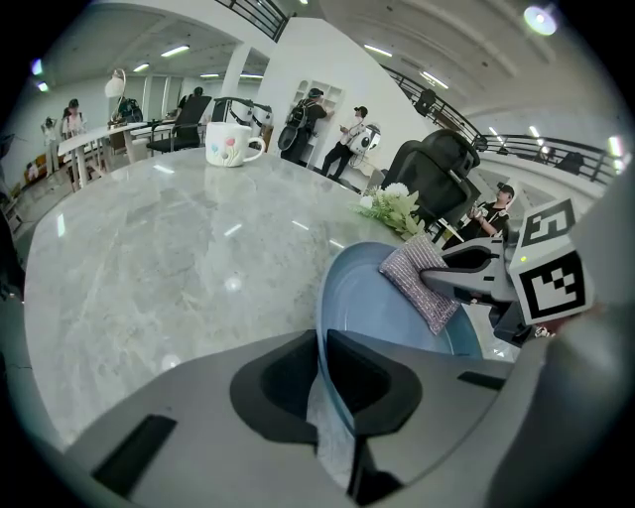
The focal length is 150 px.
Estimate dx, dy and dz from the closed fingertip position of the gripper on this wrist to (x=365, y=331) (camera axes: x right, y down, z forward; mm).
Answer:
(39, 25, 34)

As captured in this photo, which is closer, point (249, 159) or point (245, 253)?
point (245, 253)

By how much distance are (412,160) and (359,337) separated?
710mm

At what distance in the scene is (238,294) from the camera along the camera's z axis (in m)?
0.117

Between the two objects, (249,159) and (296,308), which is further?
(249,159)

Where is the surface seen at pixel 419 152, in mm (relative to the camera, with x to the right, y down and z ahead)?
(407, -434, 475)

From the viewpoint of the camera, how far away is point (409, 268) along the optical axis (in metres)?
0.195

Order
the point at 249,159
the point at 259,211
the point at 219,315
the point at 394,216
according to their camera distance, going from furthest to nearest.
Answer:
the point at 394,216
the point at 249,159
the point at 259,211
the point at 219,315

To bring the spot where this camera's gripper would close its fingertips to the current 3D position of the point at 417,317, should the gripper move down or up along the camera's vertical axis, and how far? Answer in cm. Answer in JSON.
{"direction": "down", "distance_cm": 2.7}

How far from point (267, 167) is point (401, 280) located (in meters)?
0.406

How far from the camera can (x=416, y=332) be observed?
158 mm

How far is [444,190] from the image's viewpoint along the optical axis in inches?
22.26

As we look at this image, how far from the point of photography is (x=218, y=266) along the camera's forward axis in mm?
126

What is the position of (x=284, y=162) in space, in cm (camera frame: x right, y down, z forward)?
(-12.0, -31.5, 43.9)

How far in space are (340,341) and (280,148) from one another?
10.921ft

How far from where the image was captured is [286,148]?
243.0 cm

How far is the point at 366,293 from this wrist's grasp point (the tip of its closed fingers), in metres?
0.074

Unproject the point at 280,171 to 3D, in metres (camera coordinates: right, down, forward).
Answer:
(-0.108, -0.232, 0.362)

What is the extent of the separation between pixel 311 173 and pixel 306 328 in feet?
1.539

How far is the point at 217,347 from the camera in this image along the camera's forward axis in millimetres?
84

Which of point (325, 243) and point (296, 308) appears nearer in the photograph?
point (296, 308)

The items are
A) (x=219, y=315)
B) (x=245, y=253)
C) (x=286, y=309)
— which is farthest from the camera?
(x=245, y=253)

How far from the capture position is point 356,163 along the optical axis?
2.774 metres

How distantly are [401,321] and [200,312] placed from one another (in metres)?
0.206

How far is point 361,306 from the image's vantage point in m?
0.155

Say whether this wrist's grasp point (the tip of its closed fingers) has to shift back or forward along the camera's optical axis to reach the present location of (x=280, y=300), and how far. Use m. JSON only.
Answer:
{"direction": "forward", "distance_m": 0.020}

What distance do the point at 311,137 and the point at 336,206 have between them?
325.9 centimetres
